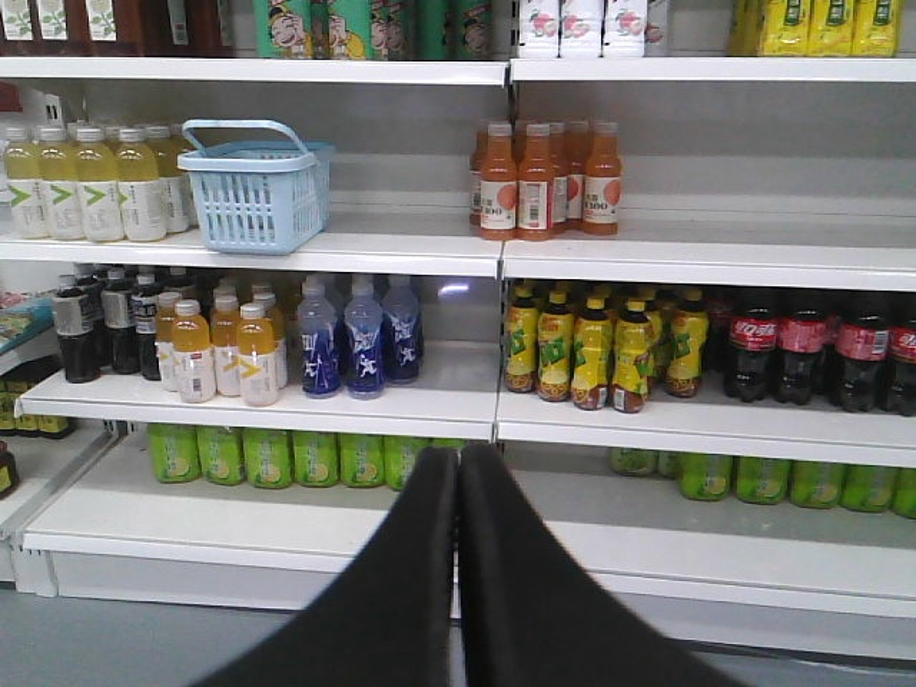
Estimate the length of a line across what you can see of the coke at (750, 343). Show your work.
True span ≈ 6.7 cm
Edge pixels: (730, 341), (775, 347)
Span in pixels = √((775 − 730)² + (347 − 341)²) = 45 px
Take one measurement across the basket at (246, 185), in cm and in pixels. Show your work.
True span ≈ 24.4 cm
Edge pixels: (191, 183), (328, 190)
Span in pixels = √((328 − 191)² + (190 − 183)²) = 137 px
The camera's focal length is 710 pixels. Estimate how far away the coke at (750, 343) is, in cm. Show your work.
Depth = focal length × true span / span in pixels = 710 × 6.7 / 45 = 105.7 cm
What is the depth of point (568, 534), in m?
1.226
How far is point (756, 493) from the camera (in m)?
1.256
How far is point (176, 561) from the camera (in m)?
1.351
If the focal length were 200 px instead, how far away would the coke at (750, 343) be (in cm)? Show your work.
Depth = focal length × true span / span in pixels = 200 × 6.7 / 45 = 29.8 cm
